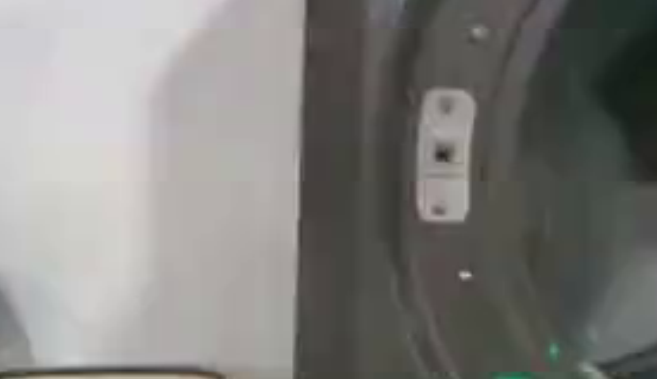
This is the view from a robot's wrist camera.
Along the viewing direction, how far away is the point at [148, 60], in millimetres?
103 mm
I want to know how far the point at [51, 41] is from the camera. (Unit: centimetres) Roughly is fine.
10 cm
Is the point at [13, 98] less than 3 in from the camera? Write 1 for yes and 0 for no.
0
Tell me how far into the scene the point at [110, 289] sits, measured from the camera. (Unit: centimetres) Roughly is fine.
11 cm
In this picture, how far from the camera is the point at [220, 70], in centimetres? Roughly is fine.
10 cm
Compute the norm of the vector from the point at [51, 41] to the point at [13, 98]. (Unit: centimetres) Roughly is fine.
1 cm
